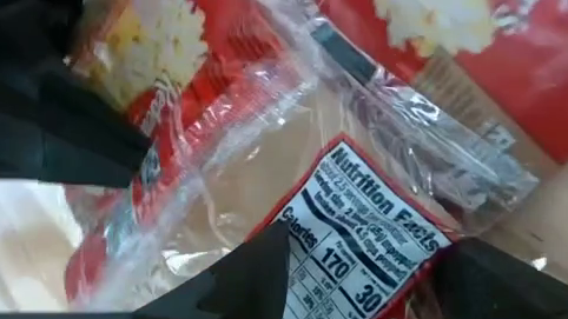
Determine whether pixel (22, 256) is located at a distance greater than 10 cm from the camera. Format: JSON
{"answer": true}

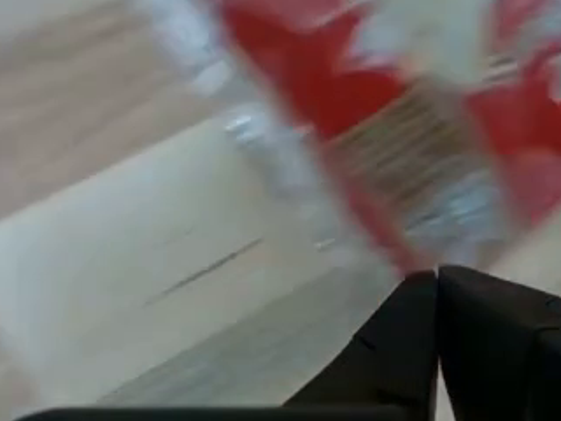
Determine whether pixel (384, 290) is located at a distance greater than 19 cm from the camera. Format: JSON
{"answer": false}

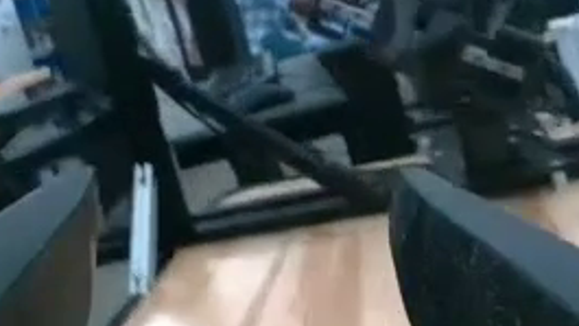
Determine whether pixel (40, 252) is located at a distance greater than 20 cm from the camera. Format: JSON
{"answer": false}

